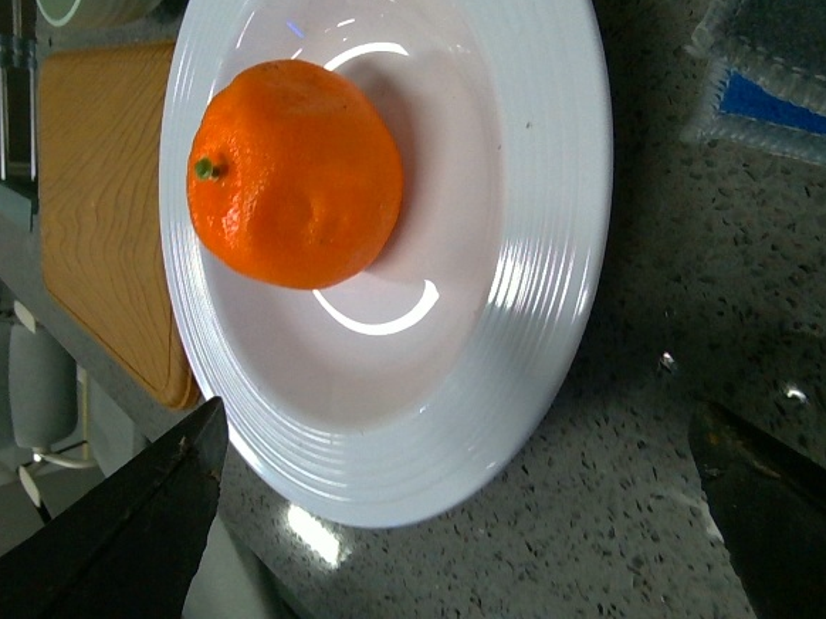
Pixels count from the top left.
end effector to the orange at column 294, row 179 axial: 81 millimeters
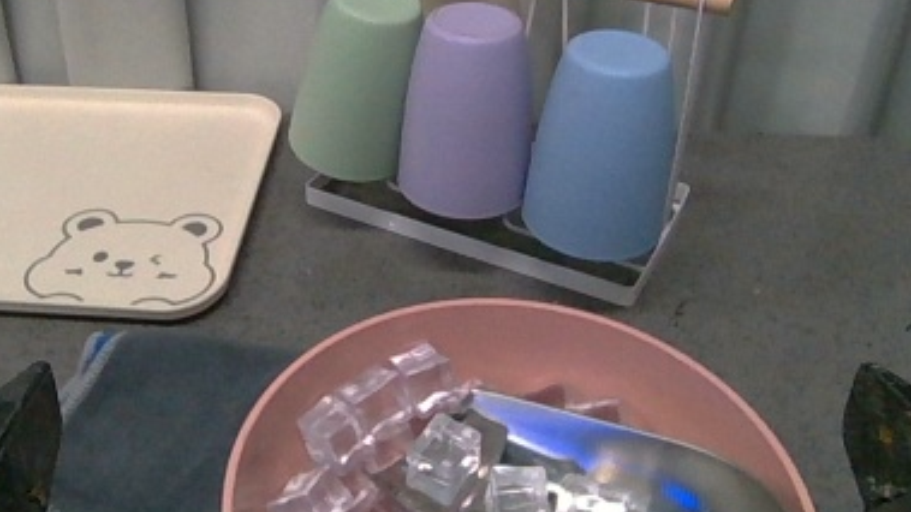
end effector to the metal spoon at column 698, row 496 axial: 148 millimeters
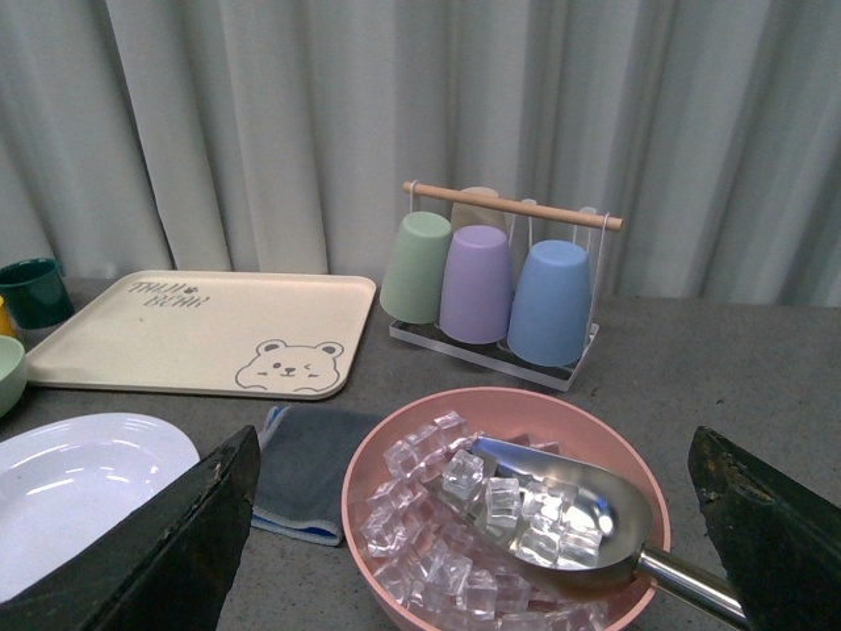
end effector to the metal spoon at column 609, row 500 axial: 145 millimeters
